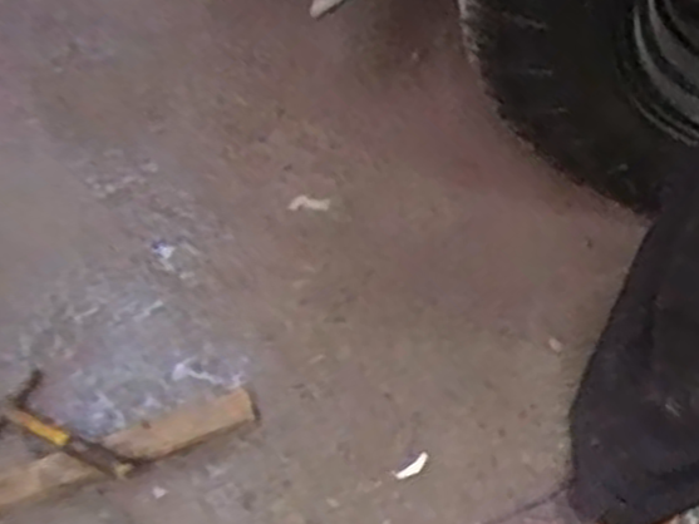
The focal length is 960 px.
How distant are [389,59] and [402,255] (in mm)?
341

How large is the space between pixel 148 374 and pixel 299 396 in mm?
198

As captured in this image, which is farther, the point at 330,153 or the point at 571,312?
the point at 330,153

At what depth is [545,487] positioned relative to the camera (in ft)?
3.545

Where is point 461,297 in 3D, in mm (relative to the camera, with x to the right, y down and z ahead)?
(146, 47, 1245)

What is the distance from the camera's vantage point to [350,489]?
1.102m

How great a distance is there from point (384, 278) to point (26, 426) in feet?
1.598

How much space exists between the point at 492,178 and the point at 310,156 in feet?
0.855

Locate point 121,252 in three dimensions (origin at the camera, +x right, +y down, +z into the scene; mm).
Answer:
(-316, -13, 1329)

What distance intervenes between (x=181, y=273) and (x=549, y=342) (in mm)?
499

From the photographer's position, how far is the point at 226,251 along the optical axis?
4.340 feet

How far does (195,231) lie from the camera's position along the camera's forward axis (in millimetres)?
1340

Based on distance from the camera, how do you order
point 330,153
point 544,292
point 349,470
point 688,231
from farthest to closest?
point 330,153 > point 544,292 > point 349,470 > point 688,231

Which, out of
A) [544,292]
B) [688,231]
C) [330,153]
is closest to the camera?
[688,231]

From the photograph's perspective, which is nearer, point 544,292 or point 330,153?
point 544,292

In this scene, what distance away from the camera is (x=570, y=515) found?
3.284 feet

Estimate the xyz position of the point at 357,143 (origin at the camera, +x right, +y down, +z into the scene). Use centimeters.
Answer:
(1.1, -17.2, 138.5)

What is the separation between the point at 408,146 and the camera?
1.389m

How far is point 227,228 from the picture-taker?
1.340 m

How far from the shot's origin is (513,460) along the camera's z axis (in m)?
1.100

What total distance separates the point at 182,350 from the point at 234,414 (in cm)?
11.9

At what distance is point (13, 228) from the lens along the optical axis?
4.480 feet
